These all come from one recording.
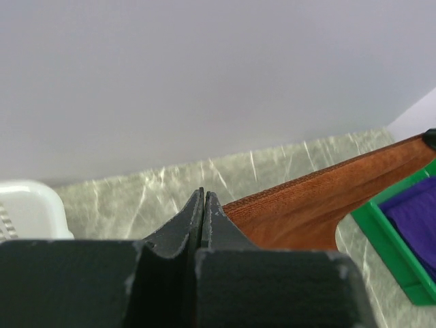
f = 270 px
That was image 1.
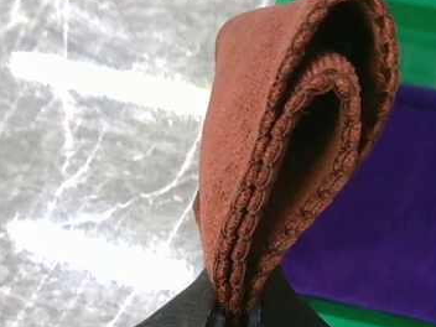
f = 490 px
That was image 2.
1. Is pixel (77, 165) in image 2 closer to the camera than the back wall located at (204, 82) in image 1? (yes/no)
no
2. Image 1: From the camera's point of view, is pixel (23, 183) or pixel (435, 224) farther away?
pixel (435, 224)
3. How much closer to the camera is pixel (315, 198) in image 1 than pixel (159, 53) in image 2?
8.1 in
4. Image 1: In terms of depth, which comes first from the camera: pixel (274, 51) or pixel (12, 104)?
pixel (12, 104)
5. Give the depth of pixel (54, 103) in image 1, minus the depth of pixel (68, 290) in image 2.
-8.1 in
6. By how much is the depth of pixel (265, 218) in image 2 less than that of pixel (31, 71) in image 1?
4.2 in
